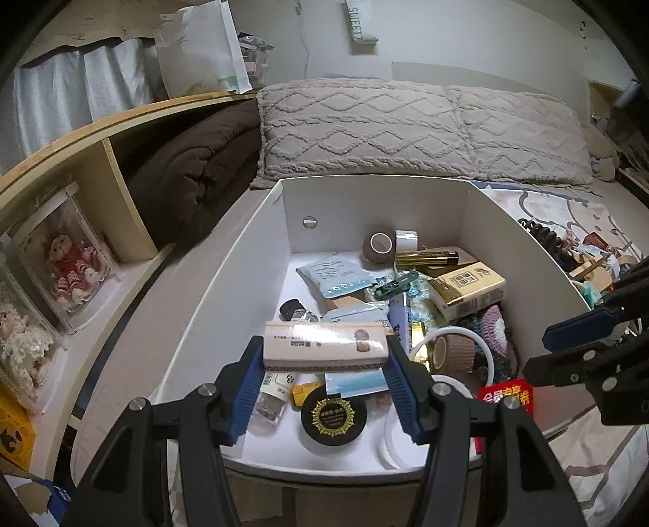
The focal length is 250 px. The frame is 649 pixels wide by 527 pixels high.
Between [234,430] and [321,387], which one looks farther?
[321,387]

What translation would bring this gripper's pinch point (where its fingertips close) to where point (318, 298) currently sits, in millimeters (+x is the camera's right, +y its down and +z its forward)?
(-3, -10, 156)

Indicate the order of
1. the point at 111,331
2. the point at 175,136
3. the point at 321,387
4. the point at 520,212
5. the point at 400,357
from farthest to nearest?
the point at 175,136
the point at 520,212
the point at 111,331
the point at 321,387
the point at 400,357

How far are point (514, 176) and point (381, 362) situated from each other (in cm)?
82.9

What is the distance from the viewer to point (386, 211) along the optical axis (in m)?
0.316

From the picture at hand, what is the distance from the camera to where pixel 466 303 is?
206 mm

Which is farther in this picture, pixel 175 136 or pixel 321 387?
pixel 175 136

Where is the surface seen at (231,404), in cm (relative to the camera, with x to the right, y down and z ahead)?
(-3.0, 4.2, 7.1)

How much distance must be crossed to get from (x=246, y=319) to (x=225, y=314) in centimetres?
3.7

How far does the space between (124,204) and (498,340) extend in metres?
0.541

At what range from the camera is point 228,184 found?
0.516m

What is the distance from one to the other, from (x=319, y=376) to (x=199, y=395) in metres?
0.151

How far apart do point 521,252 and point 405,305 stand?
0.431ft

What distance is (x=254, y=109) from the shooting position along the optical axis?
0.615 meters

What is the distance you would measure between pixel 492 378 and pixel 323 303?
193 millimetres

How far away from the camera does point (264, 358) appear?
9.7 centimetres

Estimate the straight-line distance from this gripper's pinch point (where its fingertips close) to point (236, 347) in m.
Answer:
0.075

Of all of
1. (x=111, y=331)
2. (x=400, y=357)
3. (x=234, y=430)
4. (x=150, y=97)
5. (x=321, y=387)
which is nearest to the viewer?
(x=234, y=430)

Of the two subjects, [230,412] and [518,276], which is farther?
[518,276]

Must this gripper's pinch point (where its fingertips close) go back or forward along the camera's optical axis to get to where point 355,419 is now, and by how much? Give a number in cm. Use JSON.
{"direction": "forward", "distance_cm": 2.4}

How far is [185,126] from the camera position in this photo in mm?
498

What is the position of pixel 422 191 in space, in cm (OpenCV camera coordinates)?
(13.2, -11.3, 29.3)

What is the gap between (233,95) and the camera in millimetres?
581

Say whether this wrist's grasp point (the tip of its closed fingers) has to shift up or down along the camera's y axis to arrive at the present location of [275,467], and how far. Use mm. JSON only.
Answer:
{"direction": "down", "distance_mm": 27}

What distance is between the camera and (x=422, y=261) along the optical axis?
283 mm

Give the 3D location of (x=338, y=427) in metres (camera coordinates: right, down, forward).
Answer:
(0.012, 0.105, 0.152)

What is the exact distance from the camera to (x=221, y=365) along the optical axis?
0.144 meters
